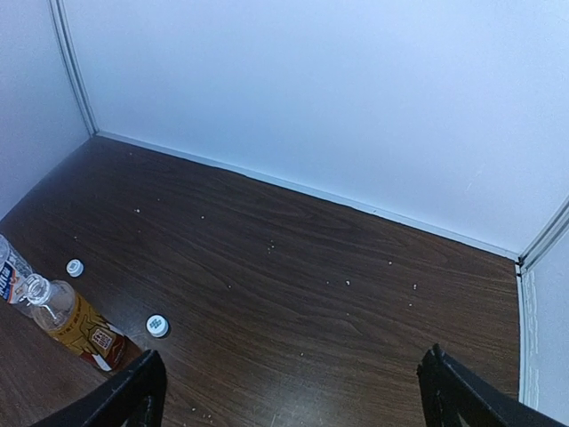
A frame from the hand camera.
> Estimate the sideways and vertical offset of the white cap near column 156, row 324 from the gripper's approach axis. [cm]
19.0 to the left and 21.2 down
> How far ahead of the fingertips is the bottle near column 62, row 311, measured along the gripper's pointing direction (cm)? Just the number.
11.7
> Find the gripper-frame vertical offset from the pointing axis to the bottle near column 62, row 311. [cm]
10.7 down
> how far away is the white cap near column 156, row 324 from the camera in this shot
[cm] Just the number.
38.1
